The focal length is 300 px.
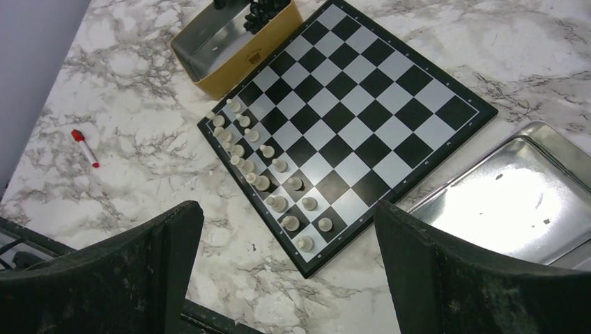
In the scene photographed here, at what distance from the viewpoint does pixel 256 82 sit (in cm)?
44.5

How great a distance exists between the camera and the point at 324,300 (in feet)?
1.15

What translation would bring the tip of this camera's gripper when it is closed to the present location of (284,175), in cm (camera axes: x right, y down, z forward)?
(-1.1, -1.1, 24.0)

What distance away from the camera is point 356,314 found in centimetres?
33.4

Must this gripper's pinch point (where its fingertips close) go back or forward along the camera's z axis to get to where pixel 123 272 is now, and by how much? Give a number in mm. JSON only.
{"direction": "back", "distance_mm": 66}

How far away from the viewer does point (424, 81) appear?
359mm

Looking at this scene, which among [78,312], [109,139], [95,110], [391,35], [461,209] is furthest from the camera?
[95,110]

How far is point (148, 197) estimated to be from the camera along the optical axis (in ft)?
1.57

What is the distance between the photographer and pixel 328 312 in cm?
34.4

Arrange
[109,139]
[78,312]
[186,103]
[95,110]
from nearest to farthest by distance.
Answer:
[78,312] < [186,103] < [109,139] < [95,110]

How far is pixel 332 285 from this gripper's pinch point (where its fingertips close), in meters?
0.24

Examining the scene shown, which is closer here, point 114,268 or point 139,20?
point 114,268

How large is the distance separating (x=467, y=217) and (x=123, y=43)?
682 millimetres

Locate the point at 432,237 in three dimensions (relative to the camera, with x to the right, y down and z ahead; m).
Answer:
(0.042, 0.021, 0.093)

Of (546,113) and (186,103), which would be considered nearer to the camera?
(546,113)

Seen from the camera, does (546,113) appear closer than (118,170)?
Yes

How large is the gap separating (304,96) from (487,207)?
0.833 feet

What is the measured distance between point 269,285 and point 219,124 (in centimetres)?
23.5

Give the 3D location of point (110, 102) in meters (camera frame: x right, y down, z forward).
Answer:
(-0.357, -0.127, 0.573)

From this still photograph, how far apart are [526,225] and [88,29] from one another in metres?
0.87

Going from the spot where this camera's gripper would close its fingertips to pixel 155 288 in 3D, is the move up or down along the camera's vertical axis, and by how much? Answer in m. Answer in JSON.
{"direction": "down", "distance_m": 0.021}

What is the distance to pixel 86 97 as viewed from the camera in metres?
0.60

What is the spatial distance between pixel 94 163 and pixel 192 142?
20.6cm

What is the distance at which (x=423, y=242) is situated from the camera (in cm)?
9.1

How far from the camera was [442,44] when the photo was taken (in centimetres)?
38.1

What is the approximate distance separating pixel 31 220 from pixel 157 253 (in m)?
0.65

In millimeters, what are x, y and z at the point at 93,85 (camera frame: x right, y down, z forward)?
(-412, -170, 605)
